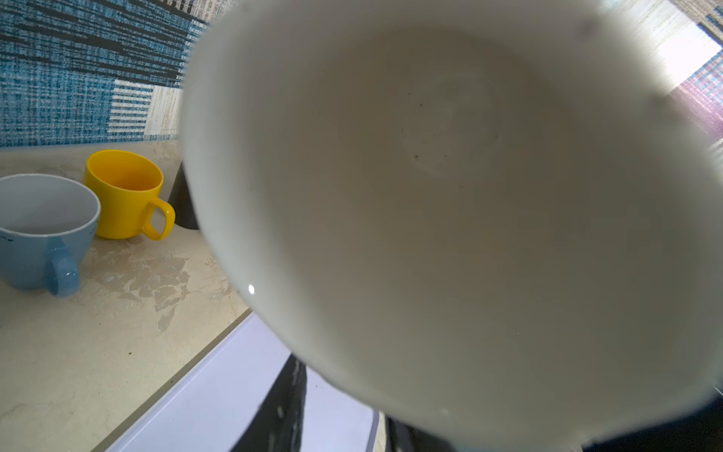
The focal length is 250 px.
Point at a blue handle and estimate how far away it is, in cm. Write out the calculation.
Location: (61, 269)
Endpoints: (62, 242), (62, 296)
Span in pixels = 296 − 242 = 54 px
True span ≈ 4.9 cm
Depth = focal length × true span / span in pixels = 250 × 4.9 / 54 = 22.7 cm
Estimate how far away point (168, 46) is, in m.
0.48
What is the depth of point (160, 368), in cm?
30.0
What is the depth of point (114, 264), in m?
0.34
